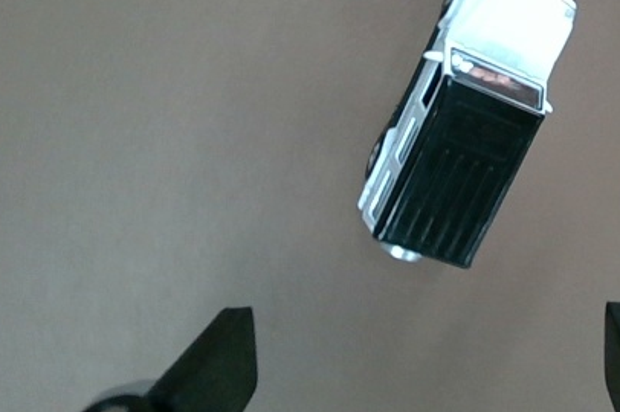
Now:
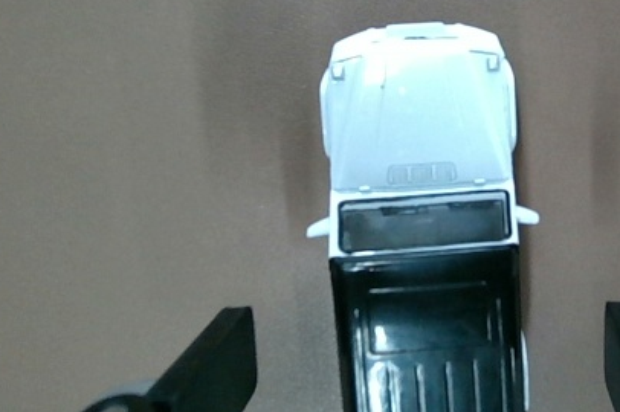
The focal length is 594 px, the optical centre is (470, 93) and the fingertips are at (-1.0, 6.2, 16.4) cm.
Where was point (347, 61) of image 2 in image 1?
out of view
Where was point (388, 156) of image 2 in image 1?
[490, 35]
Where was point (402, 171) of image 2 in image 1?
[492, 47]
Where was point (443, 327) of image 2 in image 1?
[485, 140]
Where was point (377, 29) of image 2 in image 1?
out of view
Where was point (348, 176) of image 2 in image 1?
[463, 34]
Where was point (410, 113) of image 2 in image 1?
[513, 16]
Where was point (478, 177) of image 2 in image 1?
[531, 72]
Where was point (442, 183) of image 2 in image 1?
[510, 65]
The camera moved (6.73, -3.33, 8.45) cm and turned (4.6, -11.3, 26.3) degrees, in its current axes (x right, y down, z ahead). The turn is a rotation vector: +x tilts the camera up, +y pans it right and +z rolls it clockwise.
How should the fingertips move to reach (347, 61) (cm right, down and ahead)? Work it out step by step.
Same point in image 1: out of view, so can't triangulate
Depth ≈ 15.4 cm
Right of the camera = (x − centre x) × depth ÷ focal length = (347 − 470) × 15.4 ÷ 594 = -3.2 cm
Down from the camera = (y − centre y) × depth ÷ focal length = (61 − 93) × 15.4 ÷ 594 = -0.8 cm
From the fingertips = (right, down, depth) − fingertips = (-3.2, -0.8, 15.4) − (-1.0, 6.2, 16.4) = (-2.2, -7.0, -1.0) cm
Between the fingers? no
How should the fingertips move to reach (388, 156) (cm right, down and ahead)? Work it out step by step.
Same point in image 1: (490, 35)
Lens distortion: small
Corrected for the turn = (490, 35) rotated by (-4.6, 11.3, -26.3) degrees = (587, 51)
Parallax in x = 587 − 388 = 199 px
Pixels from centre = 587 − 470 = 117 px
Depth = (focal length × move right − pixels from centre × move ahead) ÷ parallax = (594 × 6.73 − 117 × 8.45) ÷ 199 = (3997.62 − 988.65) ÷ 199 = 3008.97 ÷ 199 = 15.1 cm
Right of the camera = (x − centre x) × depth ÷ focal length = (388 − 470) × 15.1 ÷ 594 = -2.1 cm
Down from the camera = (y − centre y) × depth ÷ focal length = (156 − 93) × 15.1 ÷ 594 = 1.6 cm
From the fingertips = (right, down, depth) − fingertips = (-2.1, 1.6, 15.1) − (-1.0, 6.2, 16.4) = (-1.1, -4.6, -1.3) cm
Between the fingers? no
